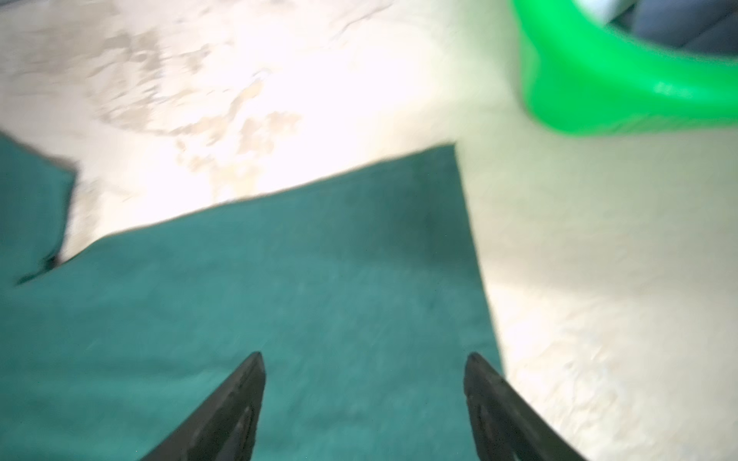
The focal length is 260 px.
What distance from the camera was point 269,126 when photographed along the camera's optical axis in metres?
0.22

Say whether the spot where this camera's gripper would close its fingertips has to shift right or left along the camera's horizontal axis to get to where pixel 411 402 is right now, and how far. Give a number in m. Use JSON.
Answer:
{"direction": "right", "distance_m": 0.031}

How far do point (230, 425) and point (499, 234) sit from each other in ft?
0.54

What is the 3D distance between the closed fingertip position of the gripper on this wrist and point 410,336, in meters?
0.09

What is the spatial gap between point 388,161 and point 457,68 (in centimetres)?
8.1

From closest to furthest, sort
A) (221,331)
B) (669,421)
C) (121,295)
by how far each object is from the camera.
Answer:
(669,421) → (221,331) → (121,295)

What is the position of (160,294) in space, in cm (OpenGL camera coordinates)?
(-17.0, -5.3, -21.6)

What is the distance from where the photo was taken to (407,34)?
0.659ft

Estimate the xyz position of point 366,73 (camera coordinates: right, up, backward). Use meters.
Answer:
(0.002, 0.113, -0.204)

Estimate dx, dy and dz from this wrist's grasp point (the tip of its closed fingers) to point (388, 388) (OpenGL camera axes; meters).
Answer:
(0.017, -0.050, -0.078)

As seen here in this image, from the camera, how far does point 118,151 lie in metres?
0.25

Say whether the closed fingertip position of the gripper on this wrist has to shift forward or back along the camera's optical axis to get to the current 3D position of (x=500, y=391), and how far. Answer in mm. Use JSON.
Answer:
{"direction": "back", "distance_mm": 19}

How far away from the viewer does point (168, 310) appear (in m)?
0.21

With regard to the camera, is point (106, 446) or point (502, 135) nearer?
point (502, 135)

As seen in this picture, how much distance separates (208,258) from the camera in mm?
213

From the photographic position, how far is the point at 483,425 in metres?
0.08

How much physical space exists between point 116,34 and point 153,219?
202 millimetres

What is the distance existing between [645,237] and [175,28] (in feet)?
1.36

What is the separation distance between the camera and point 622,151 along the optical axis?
0.525 feet

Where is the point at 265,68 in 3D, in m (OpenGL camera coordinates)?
(-0.087, 0.130, -0.226)

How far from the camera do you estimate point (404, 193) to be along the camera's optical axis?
0.19 metres

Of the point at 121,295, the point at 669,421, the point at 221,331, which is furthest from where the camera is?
the point at 121,295

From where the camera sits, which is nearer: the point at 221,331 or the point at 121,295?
the point at 221,331

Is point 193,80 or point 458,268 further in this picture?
point 193,80

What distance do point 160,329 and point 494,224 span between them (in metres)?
0.27

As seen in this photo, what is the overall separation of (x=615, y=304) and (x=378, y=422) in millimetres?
160

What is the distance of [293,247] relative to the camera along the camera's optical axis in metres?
0.20
